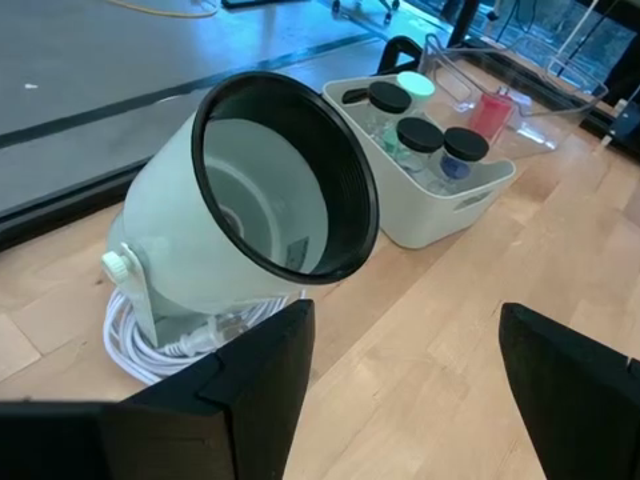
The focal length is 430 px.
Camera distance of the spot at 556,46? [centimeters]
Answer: ~110.6 cm
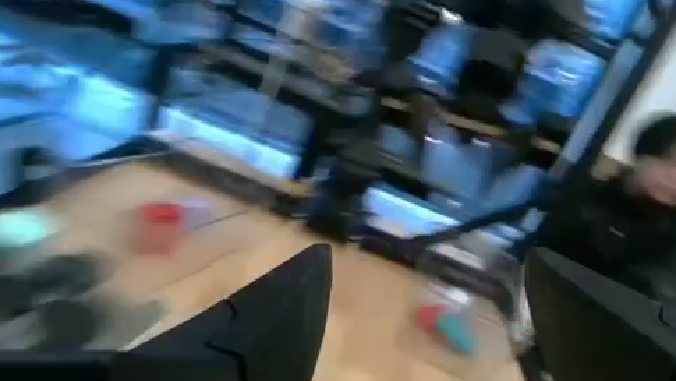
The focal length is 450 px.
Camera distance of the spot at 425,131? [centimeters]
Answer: ~41.5 cm
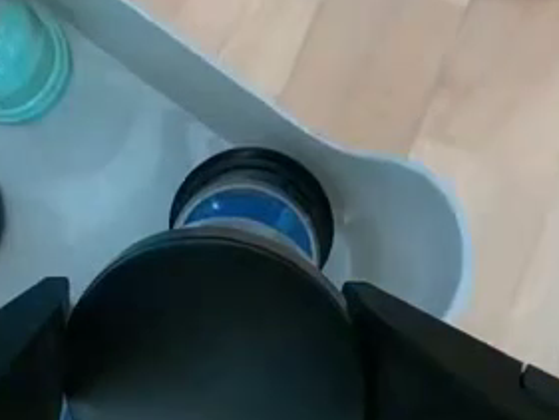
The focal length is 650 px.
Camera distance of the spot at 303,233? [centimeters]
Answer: ~15.7 cm
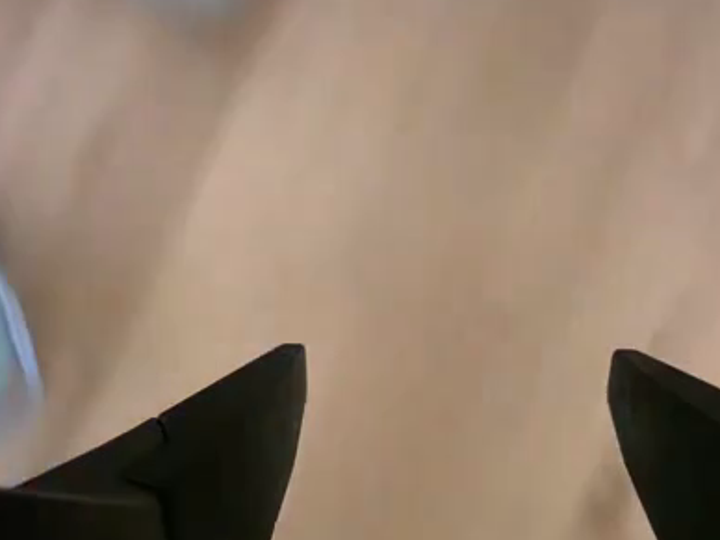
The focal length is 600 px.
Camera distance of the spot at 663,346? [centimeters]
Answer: ~29.5 cm
